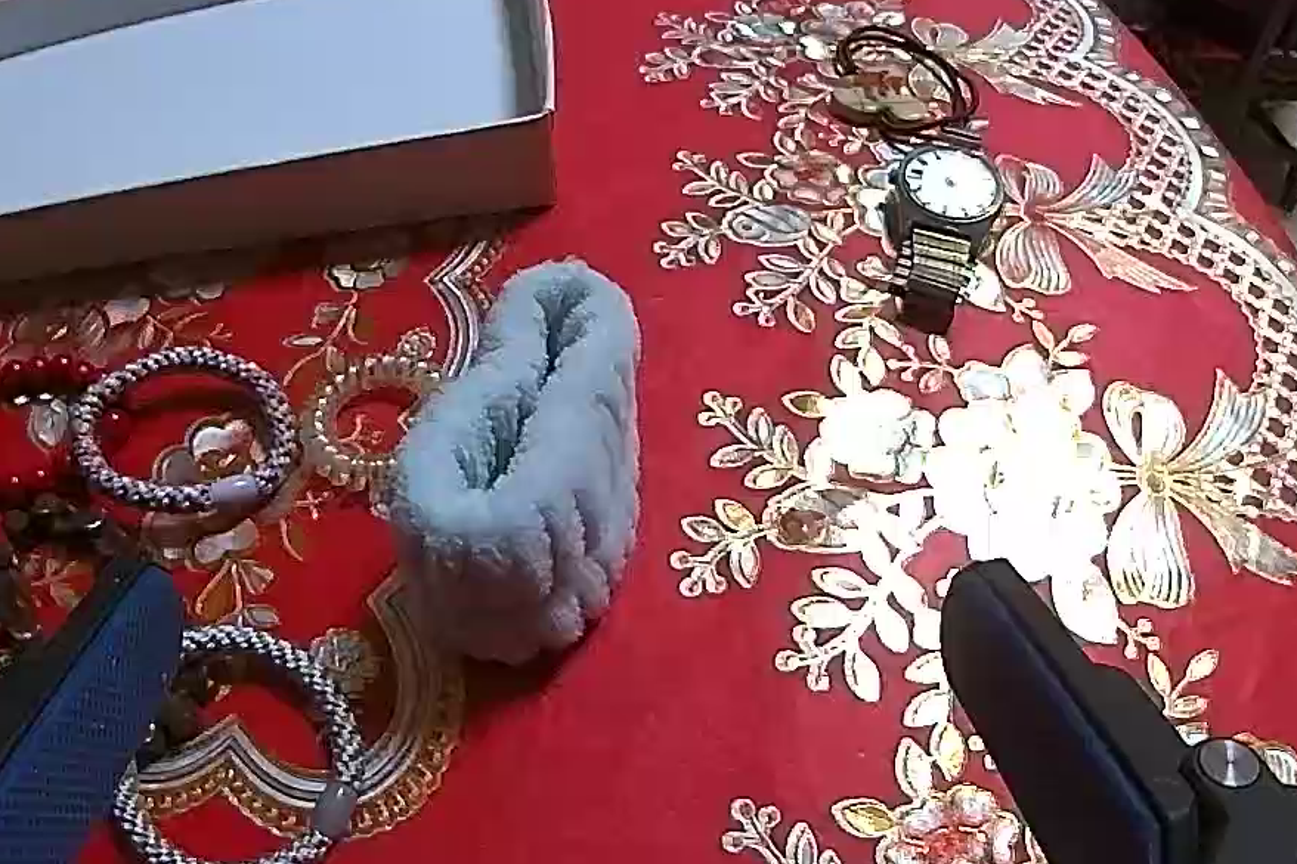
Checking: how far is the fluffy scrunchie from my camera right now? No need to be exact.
About 16 cm
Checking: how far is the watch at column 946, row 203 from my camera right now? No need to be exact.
About 26 cm
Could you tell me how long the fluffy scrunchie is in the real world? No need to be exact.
About 8 cm
